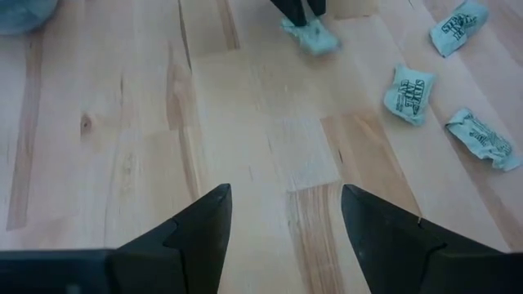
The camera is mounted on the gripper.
Counting only the direction the gripper points, the small pale green paper sachet near (489, 146) is ahead of the jaw tips by 7 centimetres.
The arm's lateral step to align the jaws with the small pale green paper sachet near (489, 146) is 15 centimetres to the right.
